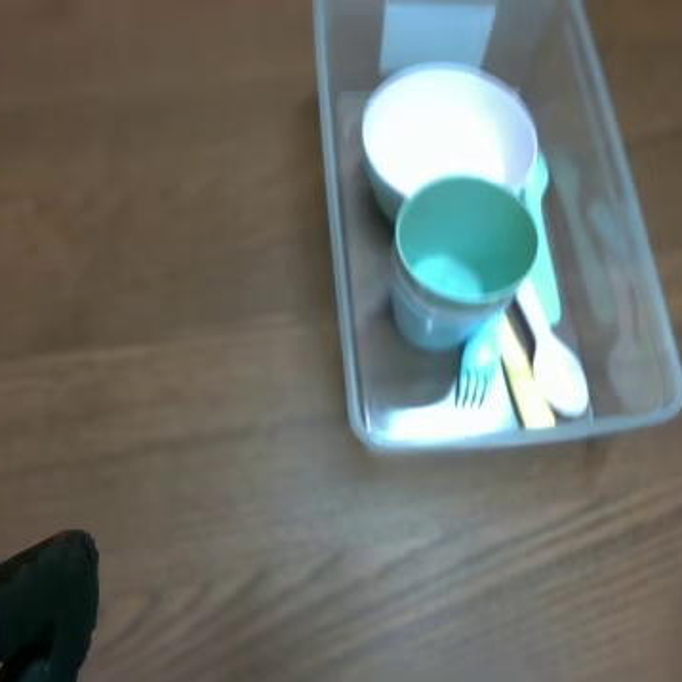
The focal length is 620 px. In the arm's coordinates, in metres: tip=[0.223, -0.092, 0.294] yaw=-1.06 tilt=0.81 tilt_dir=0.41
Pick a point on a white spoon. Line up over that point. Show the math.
White spoon: pixel (553, 364)
Spot straight below the gripper: (347, 567)
Offset right in the image ≈ 0.138 m
Offset up in the image ≈ 0.135 m
Image right, in the arm's axes = (cos(yaw), sin(yaw)) = (cos(-1.06), sin(-1.06)) = (0.489, -0.872)
Image up, in the arm's axes = (-sin(yaw), cos(yaw)) = (0.872, 0.489)
Move = offset right · image right + offset up · image up = 0.138 · (0.489, -0.872) + 0.135 · (0.872, 0.489) = (0.185, -0.054) m
Target = tip + move = (0.223, -0.092) + (0.185, -0.054) = (0.408, -0.146) m
Length of the move = √(0.185² + (-0.054)²) = 0.193 m
Lined up before the move (within 0.02 m)? 0.193 ≥ 0.02, so no
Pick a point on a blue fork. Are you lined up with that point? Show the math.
Blue fork: pixel (482, 353)
Spot straight below the gripper: (347, 567)
Offset right in the image ≈ 0.086 m
Offset up in the image ≈ 0.140 m
Image right, in the arm's axes = (cos(yaw), sin(yaw)) = (cos(-1.06), sin(-1.06)) = (0.489, -0.872)
Image up, in the arm's axes = (-sin(yaw), cos(yaw)) = (0.872, 0.489)
Move = offset right · image right + offset up · image up = 0.086 · (0.489, -0.872) + 0.140 · (0.872, 0.489) = (0.164, -0.007) m
Target = tip + move = (0.223, -0.092) + (0.164, -0.007) = (0.387, -0.099) m
Length of the move = √(0.164² + (-0.007)²) = 0.164 m
Lined up (within 0.02 m)? 0.164 ≥ 0.02, so no
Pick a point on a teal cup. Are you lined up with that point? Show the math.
Teal cup: pixel (465, 225)
Spot straight below the gripper: (347, 567)
Offset right in the image ≈ 0.059 m
Offset up in the image ≈ 0.191 m
Image right, in the arm's axes = (cos(yaw), sin(yaw)) = (cos(-1.06), sin(-1.06)) = (0.489, -0.872)
Image up, in the arm's axes = (-sin(yaw), cos(yaw)) = (0.872, 0.489)
Move = offset right · image right + offset up · image up = 0.059 · (0.489, -0.872) + 0.191 · (0.872, 0.489) = (0.195, 0.042) m
Target = tip + move = (0.223, -0.092) + (0.195, 0.042) = (0.418, -0.050) m
Length of the move = √(0.195² + 0.042²) = 0.199 m
Lined up (within 0.02 m)? 0.199 ≥ 0.02, so no
